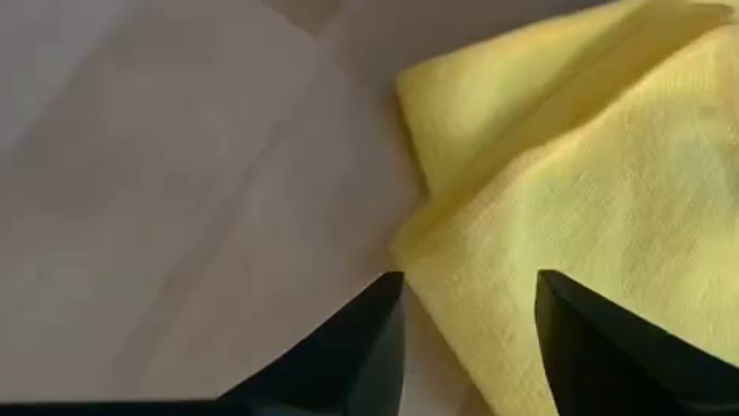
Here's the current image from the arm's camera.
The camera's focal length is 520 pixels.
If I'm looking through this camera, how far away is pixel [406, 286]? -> 13 cm or so.
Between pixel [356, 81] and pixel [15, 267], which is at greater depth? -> Pixel [356, 81] is further away.
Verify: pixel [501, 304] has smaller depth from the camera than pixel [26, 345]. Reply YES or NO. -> NO
